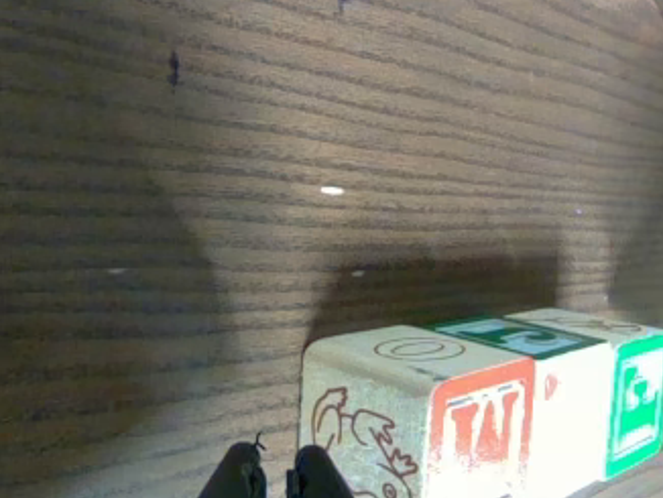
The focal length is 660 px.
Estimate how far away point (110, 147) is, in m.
0.10
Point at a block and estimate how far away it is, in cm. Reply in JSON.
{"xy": [419, 397], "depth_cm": 10.1}
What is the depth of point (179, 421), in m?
0.11
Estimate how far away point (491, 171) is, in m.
0.15
